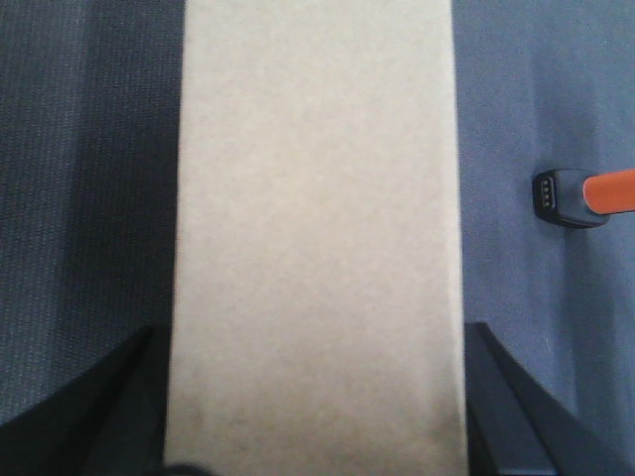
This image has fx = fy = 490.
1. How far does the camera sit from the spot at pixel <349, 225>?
Approximately 7.9 cm
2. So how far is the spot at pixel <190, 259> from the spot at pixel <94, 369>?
Approximately 2.5 cm
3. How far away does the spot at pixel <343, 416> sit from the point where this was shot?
Approximately 7.4 cm
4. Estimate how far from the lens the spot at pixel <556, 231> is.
Approximately 43.9 cm
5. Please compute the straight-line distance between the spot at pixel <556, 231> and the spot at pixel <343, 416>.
Approximately 42.4 cm
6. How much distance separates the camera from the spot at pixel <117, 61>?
Approximately 21.1 cm
